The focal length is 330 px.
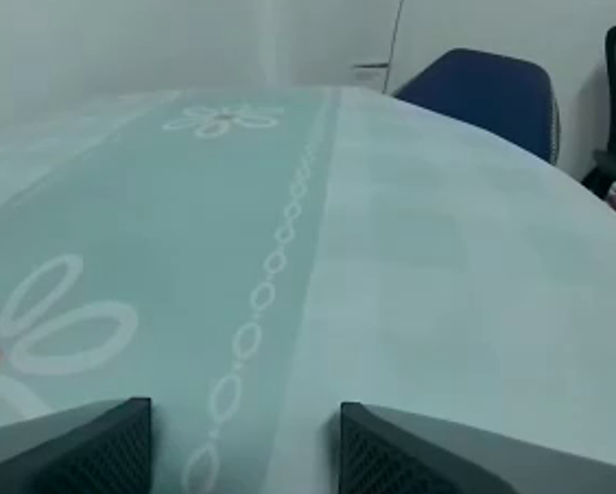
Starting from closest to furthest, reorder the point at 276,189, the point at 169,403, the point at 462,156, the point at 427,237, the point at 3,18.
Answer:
the point at 169,403, the point at 427,237, the point at 276,189, the point at 462,156, the point at 3,18

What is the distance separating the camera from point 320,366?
0.121 meters

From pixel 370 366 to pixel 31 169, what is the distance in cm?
37.8

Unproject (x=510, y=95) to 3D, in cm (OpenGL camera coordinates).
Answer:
(43.3, 31.1, -61.9)

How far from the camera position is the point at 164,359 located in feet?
0.385

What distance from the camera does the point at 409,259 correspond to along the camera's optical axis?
0.174 m

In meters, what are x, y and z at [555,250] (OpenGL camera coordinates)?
(0.153, -0.003, -0.184)

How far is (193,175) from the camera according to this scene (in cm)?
25.0

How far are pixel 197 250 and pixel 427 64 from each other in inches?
56.69

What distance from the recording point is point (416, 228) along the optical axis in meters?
0.197

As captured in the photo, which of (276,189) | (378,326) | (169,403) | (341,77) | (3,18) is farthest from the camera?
(341,77)

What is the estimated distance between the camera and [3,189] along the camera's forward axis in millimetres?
241

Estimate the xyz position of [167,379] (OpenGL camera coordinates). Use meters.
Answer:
(-0.051, -0.050, -0.111)

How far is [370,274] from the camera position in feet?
0.535

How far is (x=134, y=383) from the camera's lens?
108 millimetres

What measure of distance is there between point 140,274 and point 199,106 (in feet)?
1.229

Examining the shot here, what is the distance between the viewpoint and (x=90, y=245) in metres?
0.173

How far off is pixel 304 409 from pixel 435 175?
21.3cm

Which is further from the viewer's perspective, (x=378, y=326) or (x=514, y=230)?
(x=514, y=230)

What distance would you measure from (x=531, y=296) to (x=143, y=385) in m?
0.182

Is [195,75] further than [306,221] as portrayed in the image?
Yes

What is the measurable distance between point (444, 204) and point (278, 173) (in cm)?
12.3

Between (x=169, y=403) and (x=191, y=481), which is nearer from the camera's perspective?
(x=191, y=481)
